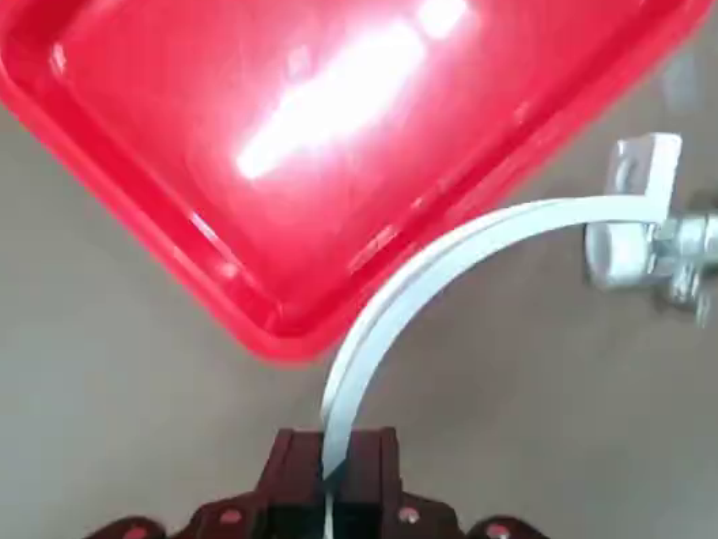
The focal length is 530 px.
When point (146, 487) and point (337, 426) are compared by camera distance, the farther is point (146, 487).
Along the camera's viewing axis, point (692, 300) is 30.3 centimeters out.
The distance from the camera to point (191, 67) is 31.4 centimeters.
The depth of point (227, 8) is 30.6 centimeters.
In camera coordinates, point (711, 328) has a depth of 32.7 centimeters.
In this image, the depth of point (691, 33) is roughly 27.1 centimeters.
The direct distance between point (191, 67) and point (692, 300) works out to 32.5 centimeters.
